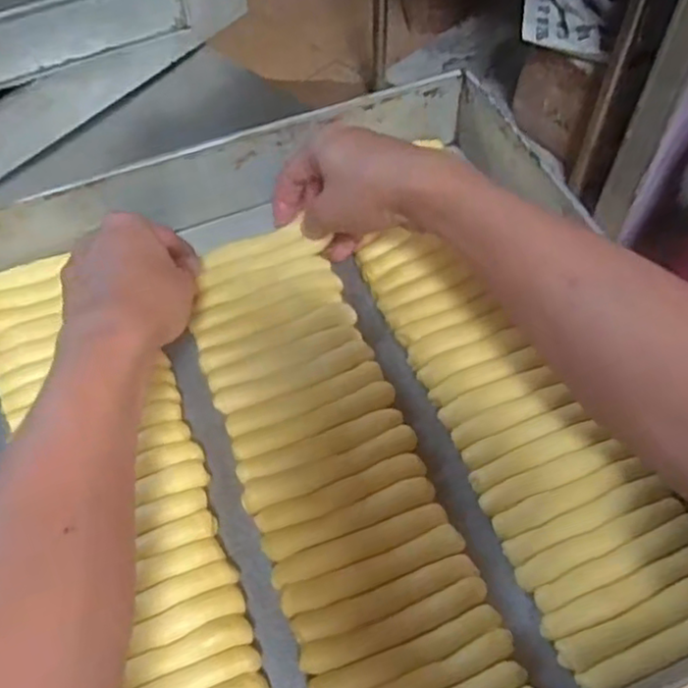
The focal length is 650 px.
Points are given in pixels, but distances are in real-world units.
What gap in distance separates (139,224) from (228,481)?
156 mm

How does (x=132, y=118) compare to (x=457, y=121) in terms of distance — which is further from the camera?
(x=132, y=118)

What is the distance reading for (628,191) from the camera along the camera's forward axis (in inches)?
56.96

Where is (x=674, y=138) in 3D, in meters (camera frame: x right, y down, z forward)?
(0.675, -0.405, 1.375)

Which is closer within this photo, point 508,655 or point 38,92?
point 508,655

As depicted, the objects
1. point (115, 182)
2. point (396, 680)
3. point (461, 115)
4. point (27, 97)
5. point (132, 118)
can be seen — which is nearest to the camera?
point (396, 680)

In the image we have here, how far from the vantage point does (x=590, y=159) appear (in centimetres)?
151.4

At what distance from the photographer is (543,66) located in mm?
1613

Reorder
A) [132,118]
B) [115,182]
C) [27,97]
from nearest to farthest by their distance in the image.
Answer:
[115,182]
[27,97]
[132,118]

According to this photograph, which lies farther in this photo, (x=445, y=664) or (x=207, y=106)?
(x=207, y=106)

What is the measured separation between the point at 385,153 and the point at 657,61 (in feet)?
3.609

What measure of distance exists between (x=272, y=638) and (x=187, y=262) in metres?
0.247

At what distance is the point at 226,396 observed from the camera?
400 mm

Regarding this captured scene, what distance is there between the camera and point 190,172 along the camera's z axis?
463 mm

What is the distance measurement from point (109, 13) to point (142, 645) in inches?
19.94

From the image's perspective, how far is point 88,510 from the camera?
251 mm

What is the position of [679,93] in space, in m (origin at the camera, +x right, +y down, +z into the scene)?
(0.625, -0.453, 1.268)

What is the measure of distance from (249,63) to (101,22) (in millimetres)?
1658

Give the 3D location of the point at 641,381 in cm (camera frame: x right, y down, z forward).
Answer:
(13.3, 1.8, 28.7)

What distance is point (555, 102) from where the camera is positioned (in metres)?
1.623

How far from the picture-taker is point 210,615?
1.074 feet

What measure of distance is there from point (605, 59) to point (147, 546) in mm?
1459

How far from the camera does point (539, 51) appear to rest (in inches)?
62.88
